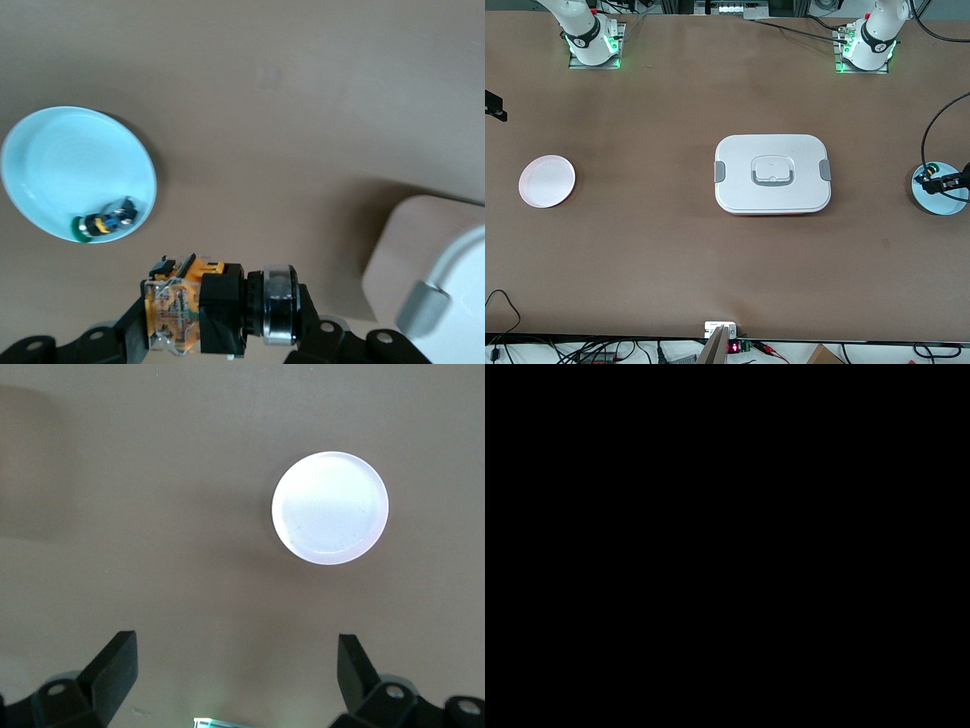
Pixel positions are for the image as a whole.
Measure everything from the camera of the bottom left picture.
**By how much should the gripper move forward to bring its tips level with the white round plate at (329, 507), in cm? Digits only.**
40.7

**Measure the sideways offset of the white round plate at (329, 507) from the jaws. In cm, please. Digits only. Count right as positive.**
+12.4

